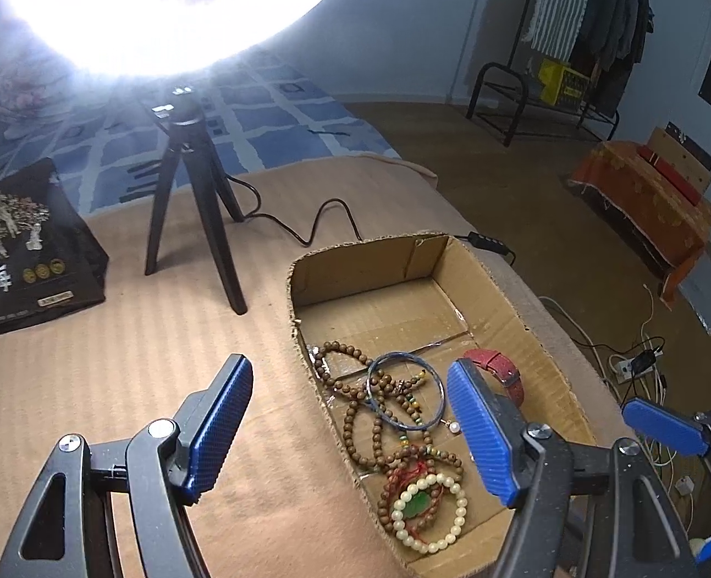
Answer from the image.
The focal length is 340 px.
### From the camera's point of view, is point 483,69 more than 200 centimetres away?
No.

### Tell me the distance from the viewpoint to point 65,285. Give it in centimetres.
Approx. 24.5 centimetres.

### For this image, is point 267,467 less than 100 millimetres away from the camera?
No.

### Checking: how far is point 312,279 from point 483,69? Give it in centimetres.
Approx. 173.7 centimetres.

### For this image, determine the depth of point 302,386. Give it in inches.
Approx. 10.5 inches.

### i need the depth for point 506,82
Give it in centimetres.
Approx. 168.0 centimetres.

